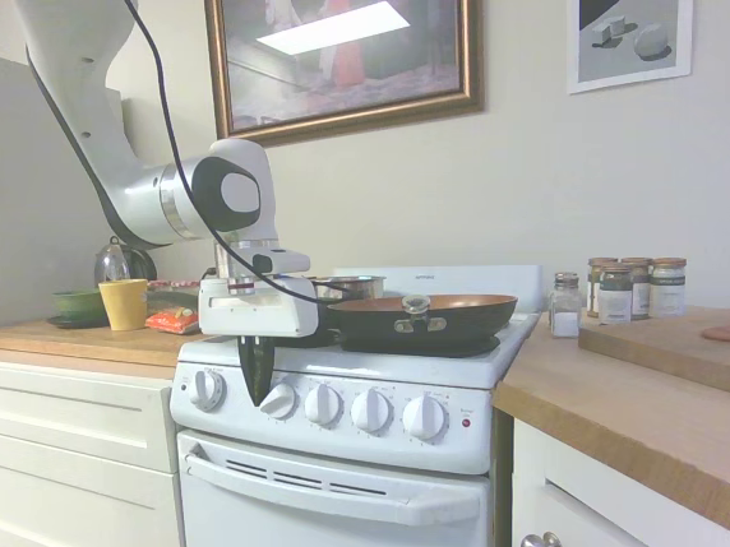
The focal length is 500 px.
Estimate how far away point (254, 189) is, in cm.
60.3
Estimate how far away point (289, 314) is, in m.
0.622
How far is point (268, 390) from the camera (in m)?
0.693
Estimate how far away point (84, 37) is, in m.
0.446
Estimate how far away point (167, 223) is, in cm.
57.2
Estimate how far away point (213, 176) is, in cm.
55.0
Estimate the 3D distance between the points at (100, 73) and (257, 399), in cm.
42.4
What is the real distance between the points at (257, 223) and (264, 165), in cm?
8.0
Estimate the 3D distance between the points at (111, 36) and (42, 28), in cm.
5.6
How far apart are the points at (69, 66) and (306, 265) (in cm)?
32.4
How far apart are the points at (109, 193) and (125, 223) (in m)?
0.039
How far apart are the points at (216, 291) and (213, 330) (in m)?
0.058
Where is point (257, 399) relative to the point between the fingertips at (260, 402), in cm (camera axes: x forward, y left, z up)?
-1.2, 0.3, 0.6
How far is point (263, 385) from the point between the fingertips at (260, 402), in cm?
2.9
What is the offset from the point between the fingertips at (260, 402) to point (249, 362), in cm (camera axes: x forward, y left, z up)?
-1.0, 1.4, 5.6
